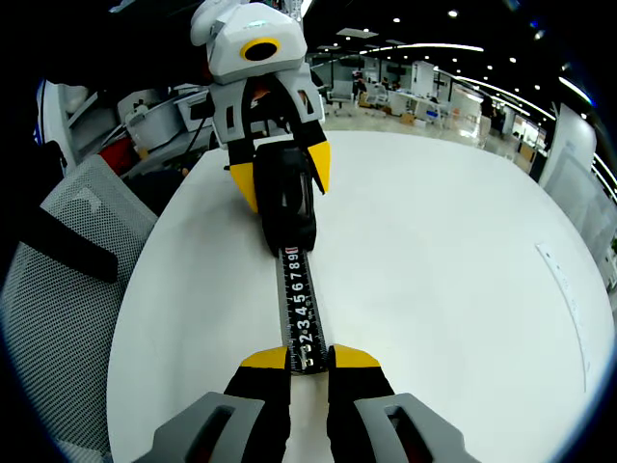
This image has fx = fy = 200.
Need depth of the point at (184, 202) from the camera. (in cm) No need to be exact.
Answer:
roughly 27 centimeters
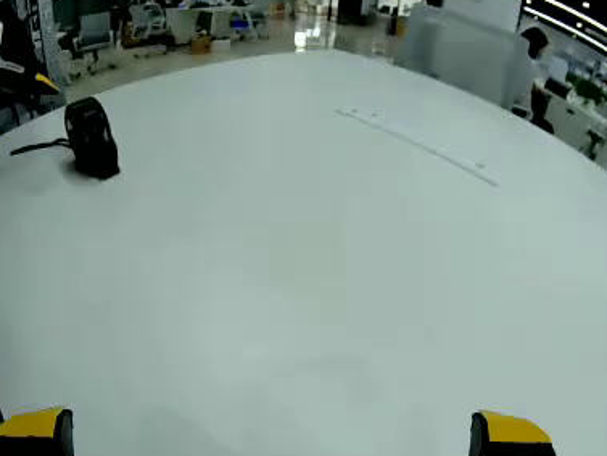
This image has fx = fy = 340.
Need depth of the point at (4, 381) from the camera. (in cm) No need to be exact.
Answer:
roughly 15 centimeters
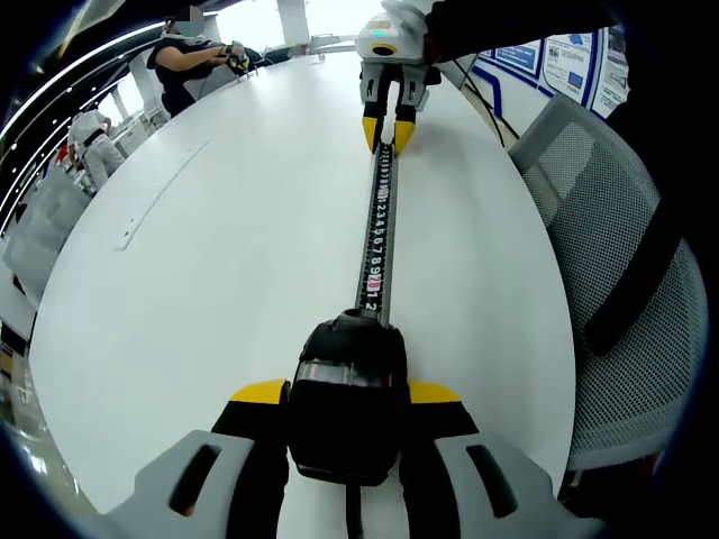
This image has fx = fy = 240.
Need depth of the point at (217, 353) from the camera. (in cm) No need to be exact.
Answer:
roughly 17 centimeters
